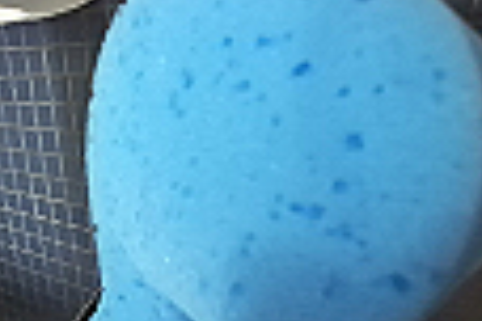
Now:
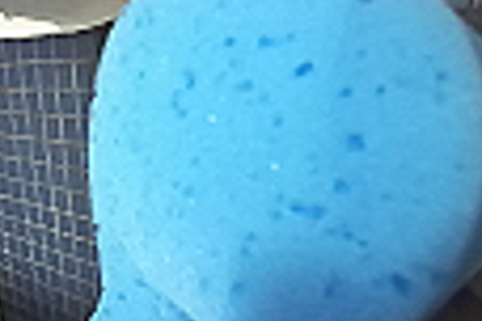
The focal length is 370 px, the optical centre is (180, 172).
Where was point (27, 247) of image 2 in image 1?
[9, 234]
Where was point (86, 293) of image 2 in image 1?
[70, 276]
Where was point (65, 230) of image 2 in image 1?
[45, 215]
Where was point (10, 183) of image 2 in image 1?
out of view
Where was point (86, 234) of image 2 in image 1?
[66, 218]
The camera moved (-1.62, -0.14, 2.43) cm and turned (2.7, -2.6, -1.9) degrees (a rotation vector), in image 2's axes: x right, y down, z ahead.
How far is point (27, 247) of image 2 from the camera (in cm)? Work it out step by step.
In image 1: (9, 234)
Lens distortion: small
Corrected for the turn = (9, 234) rotated by (-2.7, 2.6, 1.9) degrees = (25, 245)
Shift in x = 25 - 27 = -2 px, too small to triangulate
Depth: about 89.8 cm
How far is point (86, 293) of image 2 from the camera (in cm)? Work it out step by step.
In image 1: (70, 276)
Lens distortion: small
Corrected for the turn = (70, 276) rotated by (-2.7, 2.6, 1.9) degrees = (83, 290)
Shift in x = 83 - 86 = -3 px, too small to triangulate
Depth: about 81.1 cm
